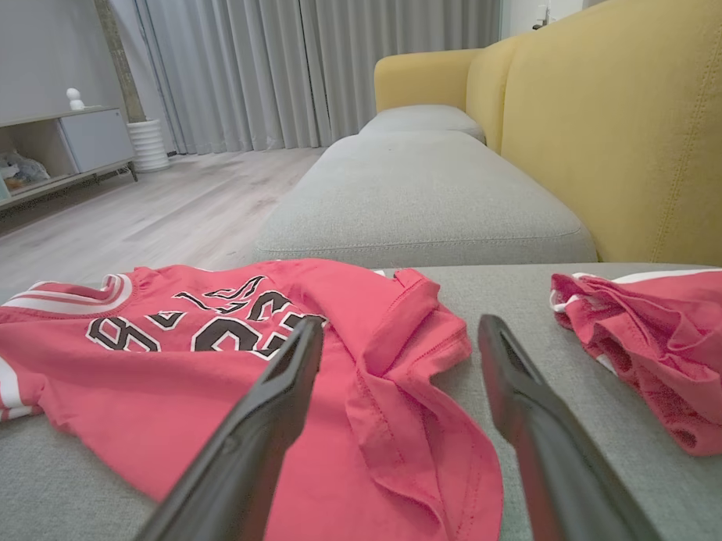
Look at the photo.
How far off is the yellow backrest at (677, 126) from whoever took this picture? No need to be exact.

It's about 436 millimetres away.

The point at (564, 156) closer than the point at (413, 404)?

no

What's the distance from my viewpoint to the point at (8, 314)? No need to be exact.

Looks like 284 millimetres.

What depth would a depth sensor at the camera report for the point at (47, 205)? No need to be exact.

Somewhere near 2447 millimetres.

